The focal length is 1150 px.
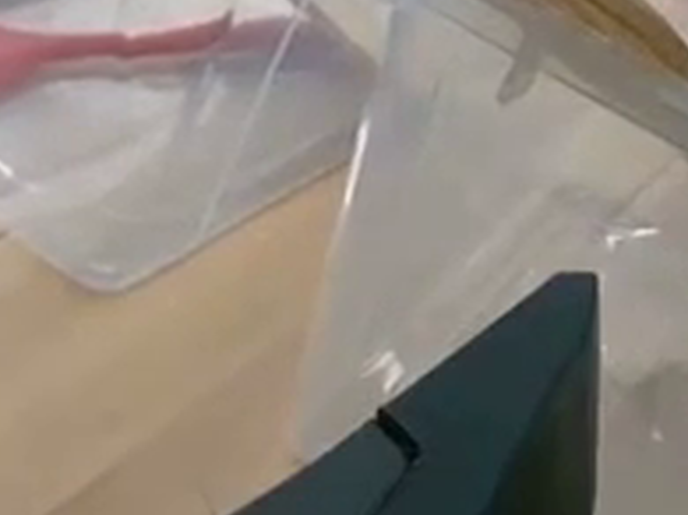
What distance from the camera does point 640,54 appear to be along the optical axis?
0.679ft

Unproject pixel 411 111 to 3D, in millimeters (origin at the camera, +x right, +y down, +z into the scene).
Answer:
(15, -31, 248)

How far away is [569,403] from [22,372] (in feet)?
0.841

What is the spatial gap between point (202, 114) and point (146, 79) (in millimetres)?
19

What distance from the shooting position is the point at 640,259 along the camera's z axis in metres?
0.232

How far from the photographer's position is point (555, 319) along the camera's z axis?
0.094 m

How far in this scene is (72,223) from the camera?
37.3 cm

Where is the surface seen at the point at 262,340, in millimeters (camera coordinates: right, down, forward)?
(-21, 23, 351)

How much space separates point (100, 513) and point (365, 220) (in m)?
0.092

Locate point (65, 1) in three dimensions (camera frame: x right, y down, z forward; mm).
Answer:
(-74, -71, 337)

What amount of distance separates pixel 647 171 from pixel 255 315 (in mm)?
165

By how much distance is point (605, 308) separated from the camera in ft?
0.803

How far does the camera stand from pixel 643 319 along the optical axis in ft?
0.786

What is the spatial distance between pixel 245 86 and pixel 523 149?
0.409ft

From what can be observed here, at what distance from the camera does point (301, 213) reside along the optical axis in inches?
15.95

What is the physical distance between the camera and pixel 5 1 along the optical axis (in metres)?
0.347

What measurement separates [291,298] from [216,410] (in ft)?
0.178

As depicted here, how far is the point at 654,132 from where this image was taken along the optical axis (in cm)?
20.5
